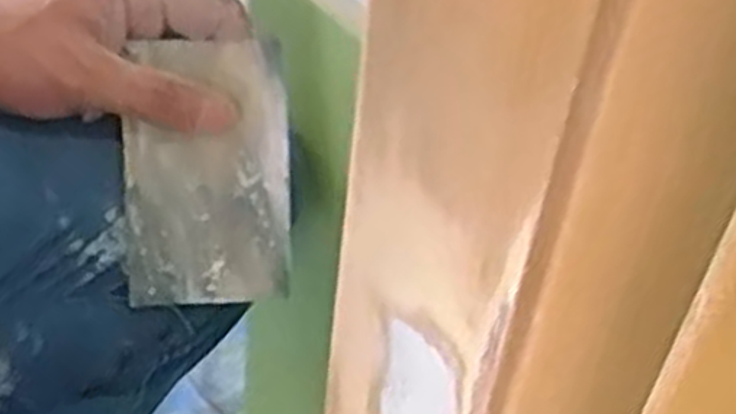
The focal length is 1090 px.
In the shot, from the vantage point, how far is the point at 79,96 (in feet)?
1.430

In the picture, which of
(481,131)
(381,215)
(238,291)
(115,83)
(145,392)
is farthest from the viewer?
(145,392)

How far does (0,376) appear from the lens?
19.05 inches

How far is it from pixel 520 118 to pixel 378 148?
0.157 feet

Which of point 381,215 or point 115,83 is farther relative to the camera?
point 115,83

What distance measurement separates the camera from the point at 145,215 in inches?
18.65

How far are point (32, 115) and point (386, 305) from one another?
24.9cm

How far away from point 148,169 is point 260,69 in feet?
0.214

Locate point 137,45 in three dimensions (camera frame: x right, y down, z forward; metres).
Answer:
(-0.098, -0.069, 0.461)

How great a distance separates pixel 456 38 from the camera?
0.195 metres

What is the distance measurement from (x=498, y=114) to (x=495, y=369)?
0.066 metres

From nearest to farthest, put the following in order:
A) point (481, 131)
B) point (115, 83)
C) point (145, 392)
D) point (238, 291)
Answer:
point (481, 131) < point (115, 83) < point (238, 291) < point (145, 392)

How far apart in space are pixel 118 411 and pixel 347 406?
270 mm

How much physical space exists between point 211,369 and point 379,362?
2.278 ft

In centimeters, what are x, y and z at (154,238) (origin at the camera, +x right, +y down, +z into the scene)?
(-9.4, 1.4, 47.6)

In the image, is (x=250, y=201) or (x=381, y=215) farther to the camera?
(x=250, y=201)

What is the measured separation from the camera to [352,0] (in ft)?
1.572

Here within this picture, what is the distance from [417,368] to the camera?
258mm

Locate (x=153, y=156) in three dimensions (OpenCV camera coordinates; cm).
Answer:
(-9.3, -2.2, 46.7)

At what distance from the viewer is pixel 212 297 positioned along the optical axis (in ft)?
1.586

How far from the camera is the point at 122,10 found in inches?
17.69

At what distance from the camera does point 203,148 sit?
0.469 meters
